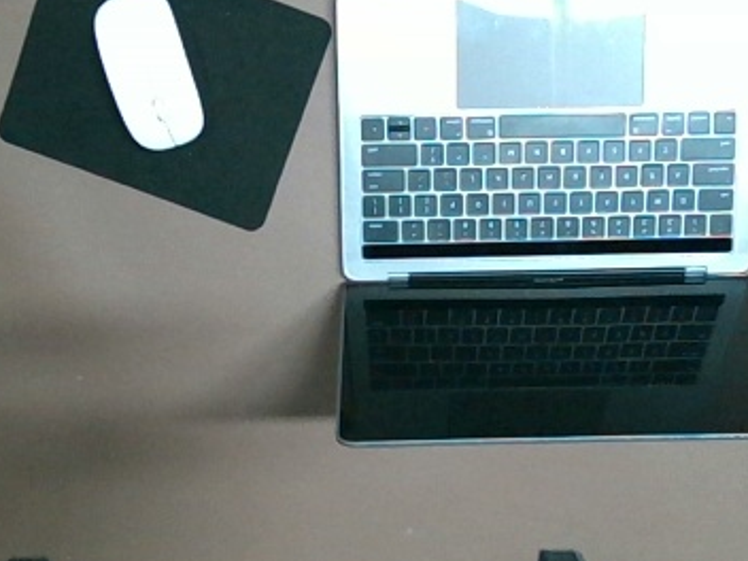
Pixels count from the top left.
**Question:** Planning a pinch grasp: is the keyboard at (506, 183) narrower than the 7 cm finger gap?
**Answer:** nope

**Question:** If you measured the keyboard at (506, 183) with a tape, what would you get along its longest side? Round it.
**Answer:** Lengthwise, the keyboard at (506, 183) comes in at around 27 cm.

